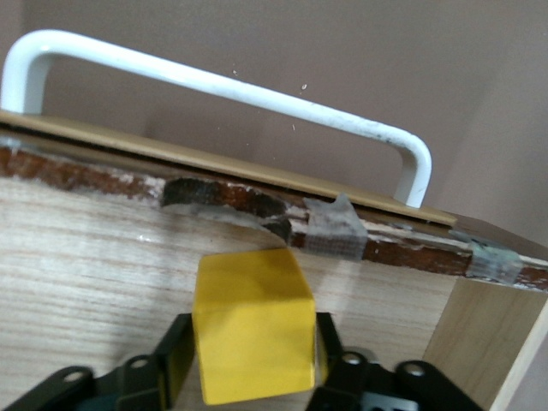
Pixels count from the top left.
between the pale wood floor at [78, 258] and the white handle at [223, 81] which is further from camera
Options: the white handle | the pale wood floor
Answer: the pale wood floor
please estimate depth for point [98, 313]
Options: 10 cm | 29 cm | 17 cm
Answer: 17 cm
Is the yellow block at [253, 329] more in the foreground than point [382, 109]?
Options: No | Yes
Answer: Yes
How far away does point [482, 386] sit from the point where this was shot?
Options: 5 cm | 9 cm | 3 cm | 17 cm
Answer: 17 cm
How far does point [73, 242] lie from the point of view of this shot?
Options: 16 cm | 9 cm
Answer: 16 cm
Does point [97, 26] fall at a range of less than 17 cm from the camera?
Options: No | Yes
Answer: No
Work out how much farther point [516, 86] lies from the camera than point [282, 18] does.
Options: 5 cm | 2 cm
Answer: 5 cm
